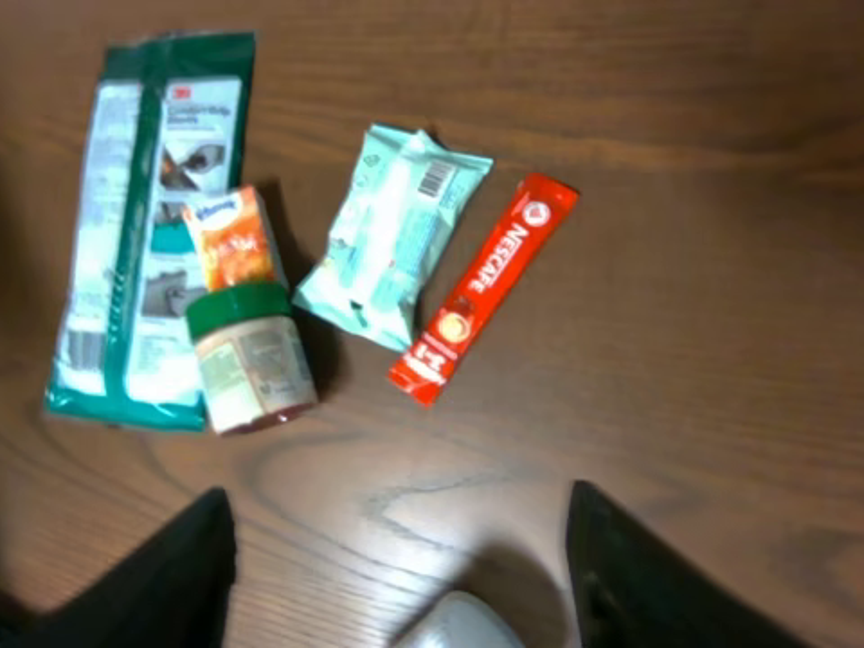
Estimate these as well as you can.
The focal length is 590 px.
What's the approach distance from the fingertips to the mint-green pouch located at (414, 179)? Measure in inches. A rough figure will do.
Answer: About 11 inches along the axis.
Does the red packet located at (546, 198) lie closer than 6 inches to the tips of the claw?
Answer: no
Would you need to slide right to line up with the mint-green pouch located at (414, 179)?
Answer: yes
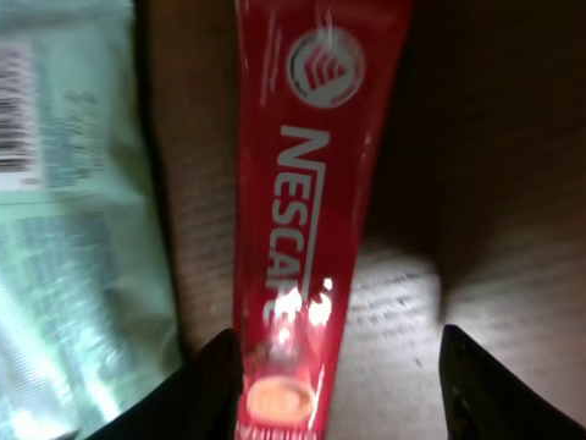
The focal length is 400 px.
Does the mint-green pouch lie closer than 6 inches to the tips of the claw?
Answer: yes
